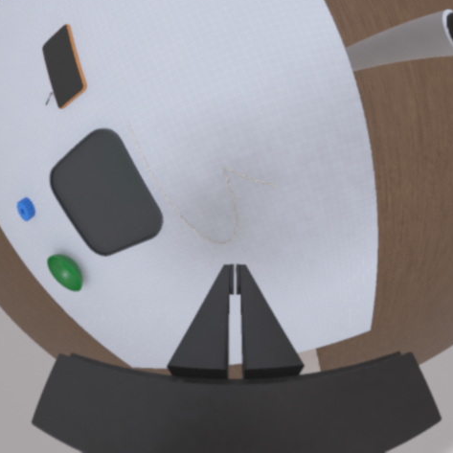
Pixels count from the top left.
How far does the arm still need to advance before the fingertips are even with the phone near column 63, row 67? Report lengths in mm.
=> 204 millimetres
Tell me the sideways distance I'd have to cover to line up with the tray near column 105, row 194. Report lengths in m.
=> Left 0.220 metres
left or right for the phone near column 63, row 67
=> Left
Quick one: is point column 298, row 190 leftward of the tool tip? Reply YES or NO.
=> NO
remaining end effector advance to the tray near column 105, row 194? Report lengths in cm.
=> 21.1 centimetres
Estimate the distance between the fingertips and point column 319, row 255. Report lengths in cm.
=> 29.4 centimetres
